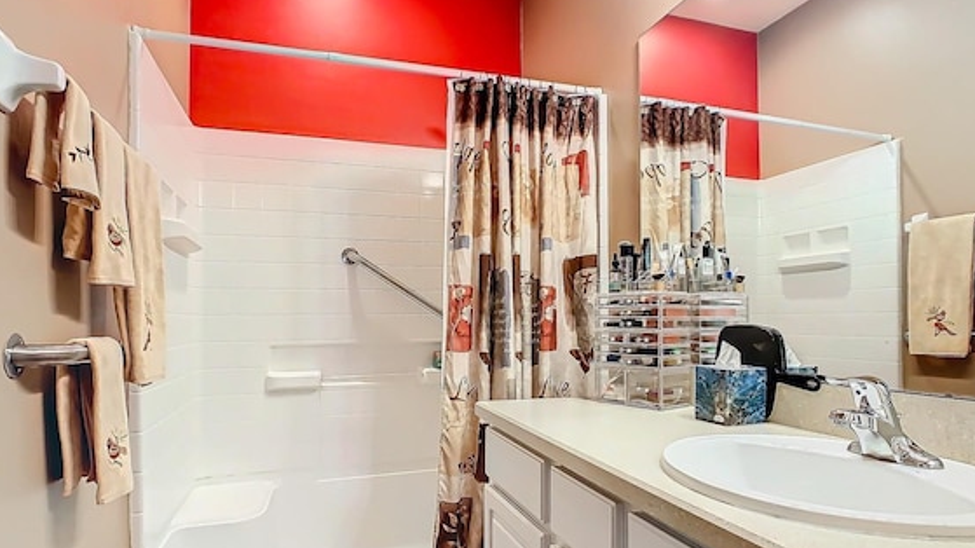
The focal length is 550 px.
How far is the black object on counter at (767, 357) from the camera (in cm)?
134.8
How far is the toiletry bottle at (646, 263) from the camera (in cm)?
169.6
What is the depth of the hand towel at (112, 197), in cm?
112.5
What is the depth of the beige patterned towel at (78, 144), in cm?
101.3
